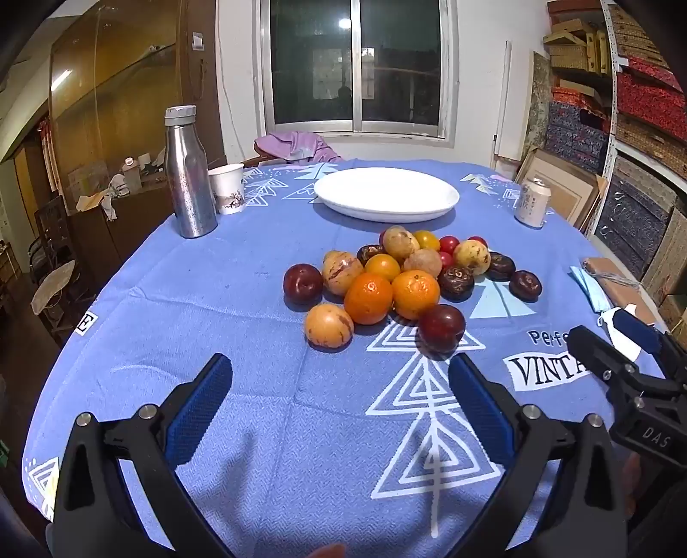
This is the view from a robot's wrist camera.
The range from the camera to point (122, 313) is 24.0 cm.
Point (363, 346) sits 22.1 cm from the camera.
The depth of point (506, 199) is 51.5 cm.
